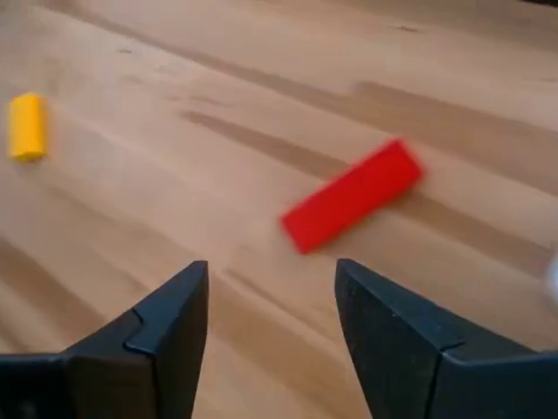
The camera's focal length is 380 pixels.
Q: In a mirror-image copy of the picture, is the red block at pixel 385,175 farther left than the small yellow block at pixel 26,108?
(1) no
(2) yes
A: 2
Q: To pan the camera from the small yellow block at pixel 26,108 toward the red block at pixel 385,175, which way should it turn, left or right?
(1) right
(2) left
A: 1
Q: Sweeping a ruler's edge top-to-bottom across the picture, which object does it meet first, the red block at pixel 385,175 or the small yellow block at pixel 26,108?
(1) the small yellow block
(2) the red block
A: 1
